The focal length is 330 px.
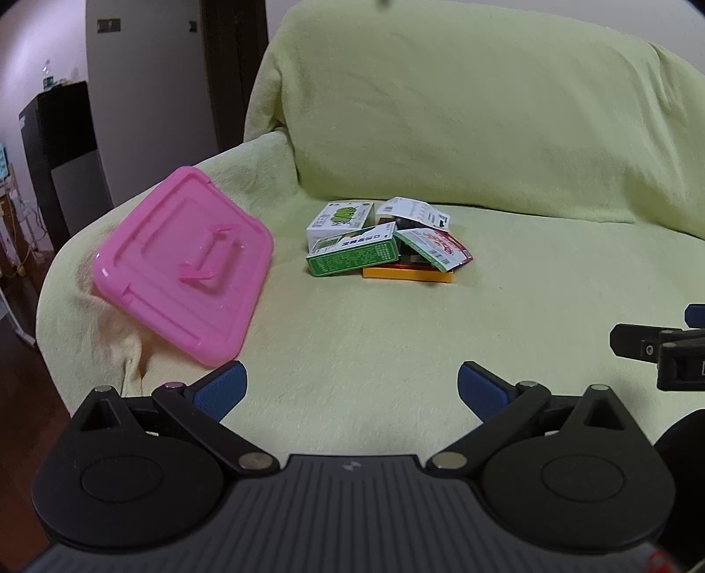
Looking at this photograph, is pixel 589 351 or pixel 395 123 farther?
pixel 395 123

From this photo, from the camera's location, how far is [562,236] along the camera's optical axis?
0.488m

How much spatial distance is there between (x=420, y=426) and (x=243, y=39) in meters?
2.497

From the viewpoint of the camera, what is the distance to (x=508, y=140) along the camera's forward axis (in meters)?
0.518

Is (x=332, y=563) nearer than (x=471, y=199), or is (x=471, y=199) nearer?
(x=332, y=563)

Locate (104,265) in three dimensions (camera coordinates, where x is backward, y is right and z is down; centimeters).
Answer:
(-24.0, -23.0, -2.0)

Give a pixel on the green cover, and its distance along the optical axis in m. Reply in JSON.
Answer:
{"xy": [353, 335], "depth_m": 0.336}

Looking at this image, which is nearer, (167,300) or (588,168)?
(167,300)

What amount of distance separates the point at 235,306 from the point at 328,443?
0.632 ft

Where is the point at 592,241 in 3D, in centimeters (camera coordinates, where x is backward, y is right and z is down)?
(-46.6, 41.4, -7.9)

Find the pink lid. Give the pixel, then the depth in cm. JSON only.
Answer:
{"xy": [183, 265], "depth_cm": 32.4}

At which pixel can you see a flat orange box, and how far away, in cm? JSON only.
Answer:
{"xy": [408, 274], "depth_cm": 40.0}

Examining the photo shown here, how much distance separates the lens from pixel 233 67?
183.4 cm

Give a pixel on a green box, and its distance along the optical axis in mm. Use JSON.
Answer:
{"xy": [353, 256], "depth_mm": 400}

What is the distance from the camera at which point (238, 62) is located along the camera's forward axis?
1.838 meters

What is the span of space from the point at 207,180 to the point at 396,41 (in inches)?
16.61

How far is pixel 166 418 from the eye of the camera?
7.4 centimetres

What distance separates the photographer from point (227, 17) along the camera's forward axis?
1.589 m

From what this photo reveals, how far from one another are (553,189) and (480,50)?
0.300 m

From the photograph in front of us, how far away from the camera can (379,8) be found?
1.528 feet

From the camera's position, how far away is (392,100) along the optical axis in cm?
53.6
